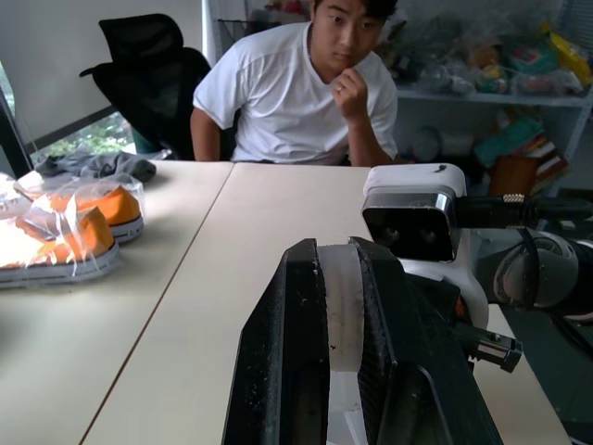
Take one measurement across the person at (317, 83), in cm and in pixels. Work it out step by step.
Real span ≈ 52.6 cm
Opposite edges: (200, 83), (393, 83)
Span in the image = 393 − 200 = 193 px
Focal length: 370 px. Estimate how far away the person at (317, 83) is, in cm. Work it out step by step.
Distance from the camera = focal length × real span ÷ span in the image = 370 × 52.6 ÷ 193 = 100.8 cm
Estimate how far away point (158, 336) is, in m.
0.361
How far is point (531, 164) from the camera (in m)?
1.382
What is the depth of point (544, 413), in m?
0.303
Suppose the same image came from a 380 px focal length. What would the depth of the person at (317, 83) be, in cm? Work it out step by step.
Distance from the camera = focal length × real span ÷ span in the image = 380 × 52.6 ÷ 193 = 103.6 cm
